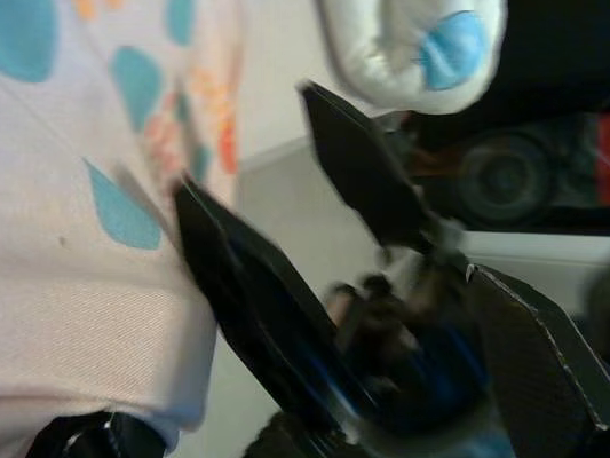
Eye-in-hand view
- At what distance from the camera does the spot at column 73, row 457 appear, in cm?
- 6.6 cm.
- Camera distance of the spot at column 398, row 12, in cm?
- 51.5 cm.
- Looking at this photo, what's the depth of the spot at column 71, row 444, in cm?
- 6.7 cm.
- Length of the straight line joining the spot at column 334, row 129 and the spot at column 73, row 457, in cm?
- 13.2 cm.
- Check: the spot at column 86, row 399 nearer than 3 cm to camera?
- No.
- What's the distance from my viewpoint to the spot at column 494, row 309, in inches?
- 3.9 in.
